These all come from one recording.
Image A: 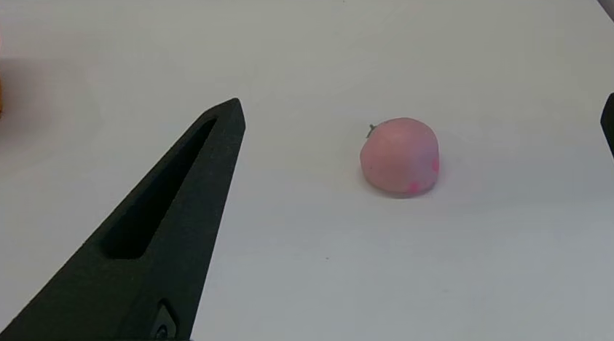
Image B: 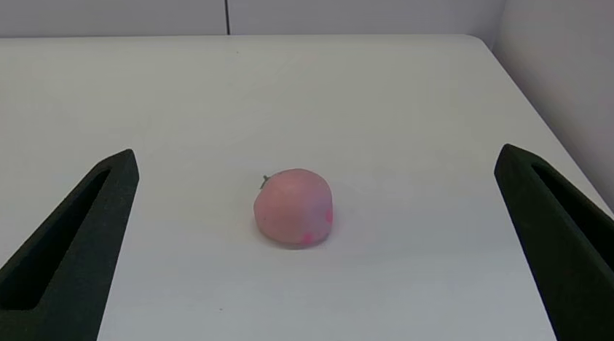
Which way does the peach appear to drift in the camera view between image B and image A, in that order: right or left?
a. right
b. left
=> a. right
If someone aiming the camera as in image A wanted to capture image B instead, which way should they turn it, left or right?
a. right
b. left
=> a. right
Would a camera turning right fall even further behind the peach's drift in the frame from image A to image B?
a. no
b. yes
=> b. yes
